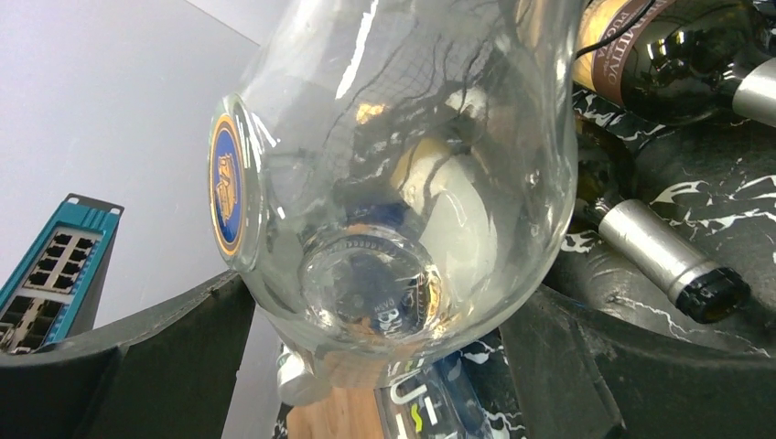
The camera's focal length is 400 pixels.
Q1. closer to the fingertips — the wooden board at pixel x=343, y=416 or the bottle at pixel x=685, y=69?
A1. The bottle.

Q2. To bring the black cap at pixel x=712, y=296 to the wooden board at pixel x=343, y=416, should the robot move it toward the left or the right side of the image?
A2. Left.

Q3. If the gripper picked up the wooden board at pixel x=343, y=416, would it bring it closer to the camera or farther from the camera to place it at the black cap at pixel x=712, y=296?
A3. Closer.

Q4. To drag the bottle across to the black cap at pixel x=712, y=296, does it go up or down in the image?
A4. Down.

